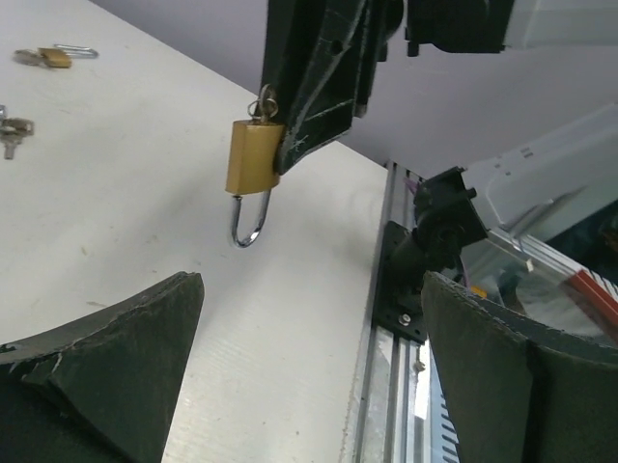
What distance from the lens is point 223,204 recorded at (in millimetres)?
448

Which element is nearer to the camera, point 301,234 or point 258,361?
point 258,361

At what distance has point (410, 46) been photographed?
11.78 inches

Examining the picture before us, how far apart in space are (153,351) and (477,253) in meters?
0.727

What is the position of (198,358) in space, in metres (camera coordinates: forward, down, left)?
(0.310, 0.101, 0.091)

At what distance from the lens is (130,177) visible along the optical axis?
1.352ft

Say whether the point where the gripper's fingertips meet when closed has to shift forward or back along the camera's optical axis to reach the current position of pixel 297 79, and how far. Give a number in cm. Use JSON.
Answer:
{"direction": "forward", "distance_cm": 9.3}

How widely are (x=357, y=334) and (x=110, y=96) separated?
433 millimetres

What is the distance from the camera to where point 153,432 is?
0.107m

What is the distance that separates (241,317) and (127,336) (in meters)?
0.268

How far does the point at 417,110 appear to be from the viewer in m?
0.673

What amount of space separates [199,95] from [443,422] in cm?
55.0

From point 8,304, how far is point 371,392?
31.2cm

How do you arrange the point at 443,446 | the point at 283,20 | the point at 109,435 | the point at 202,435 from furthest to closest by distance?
1. the point at 443,446
2. the point at 202,435
3. the point at 283,20
4. the point at 109,435

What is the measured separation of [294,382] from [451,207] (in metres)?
0.235

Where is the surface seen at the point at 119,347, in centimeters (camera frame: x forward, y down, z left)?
(8.8, 2.6, 4.5)

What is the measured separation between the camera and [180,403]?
28.0cm

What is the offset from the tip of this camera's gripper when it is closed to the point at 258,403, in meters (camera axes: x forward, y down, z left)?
(0.157, 0.119, 0.042)

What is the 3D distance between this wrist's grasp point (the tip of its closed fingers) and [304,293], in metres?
0.263

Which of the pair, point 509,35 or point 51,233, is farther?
point 51,233

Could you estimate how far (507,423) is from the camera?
0.272 ft

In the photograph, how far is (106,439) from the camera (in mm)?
83

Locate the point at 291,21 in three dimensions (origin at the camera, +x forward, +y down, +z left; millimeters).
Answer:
(226, -129, 11)

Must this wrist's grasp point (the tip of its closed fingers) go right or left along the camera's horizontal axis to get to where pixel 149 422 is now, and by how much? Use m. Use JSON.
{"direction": "left", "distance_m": 0.045}

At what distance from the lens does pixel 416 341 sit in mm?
433

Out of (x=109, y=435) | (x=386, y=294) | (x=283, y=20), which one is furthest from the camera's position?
(x=386, y=294)

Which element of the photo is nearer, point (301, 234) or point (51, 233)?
point (51, 233)
